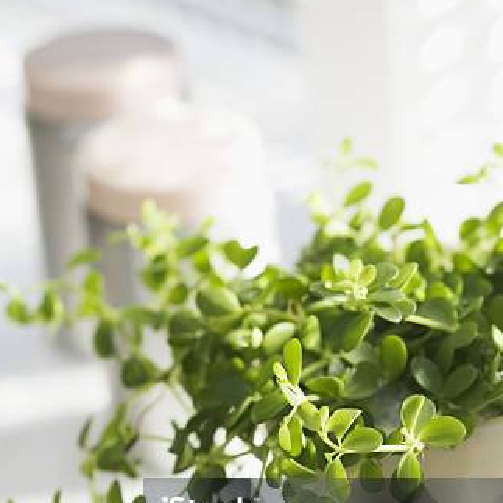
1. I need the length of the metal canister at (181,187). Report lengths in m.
0.150 m
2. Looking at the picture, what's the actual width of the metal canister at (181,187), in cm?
8.1 cm
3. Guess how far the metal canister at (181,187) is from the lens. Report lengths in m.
1.071 m
